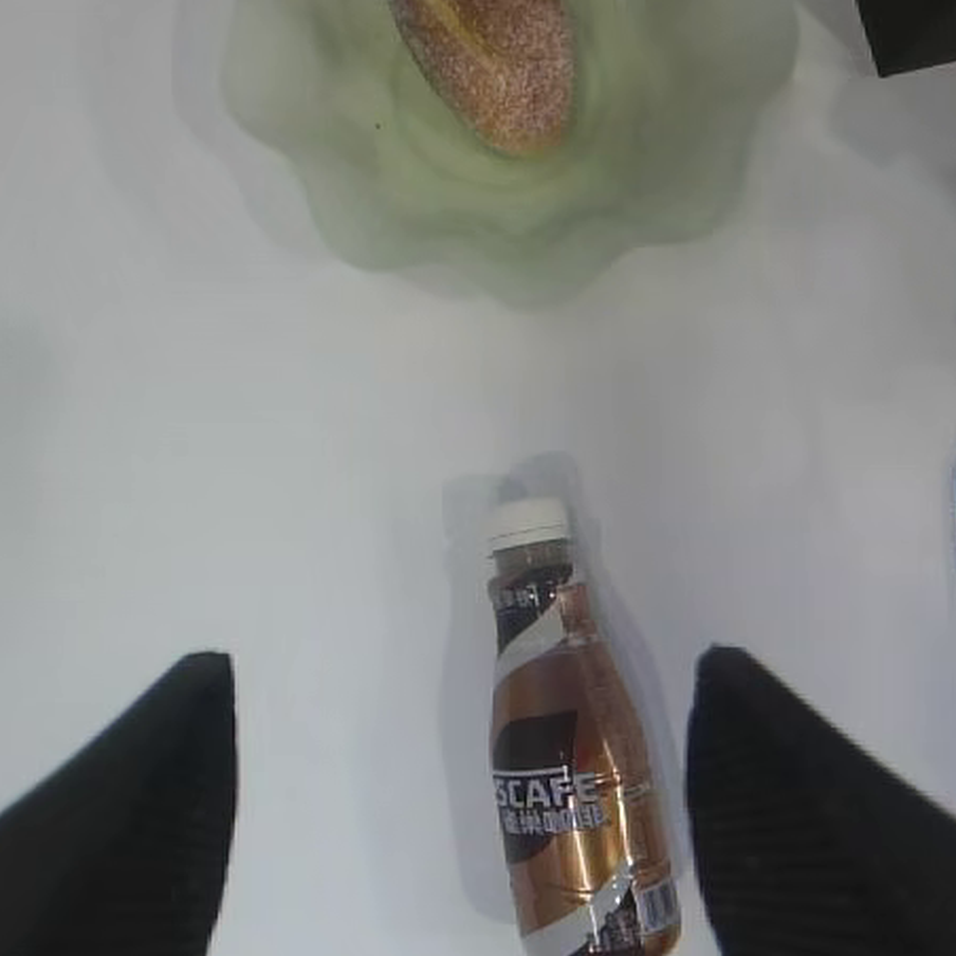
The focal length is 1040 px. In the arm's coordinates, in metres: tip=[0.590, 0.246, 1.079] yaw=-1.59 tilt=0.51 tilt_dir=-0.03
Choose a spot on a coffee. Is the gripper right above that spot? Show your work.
Coffee: at (582, 821)
Spot straight below the gripper: (444, 637)
Gap right in the image ≈ 0.048 m
Gap up in the image ≈ -0.059 m
Image right, in the arm's axes = (cos(yaw), sin(yaw)) = (cos(-1.59), sin(-1.59)) = (-0.019, -1.000)
Image up, in the arm's axes = (-sin(yaw), cos(yaw)) = (1.000, -0.019)
Move = gap right × image right + gap up × image up = 0.048 × (-0.019, -1.000) + (-0.059) × (1.000, -0.019) = (-0.060, -0.047) m
New position = tip + move = (0.590, 0.246) + (-0.060, -0.047) = (0.530, 0.199) m
Length of the move = √((-0.060)² + (-0.047)²) = 0.076 m
Lined up (within 0.02 m)? 0.076 ≥ 0.02, so no
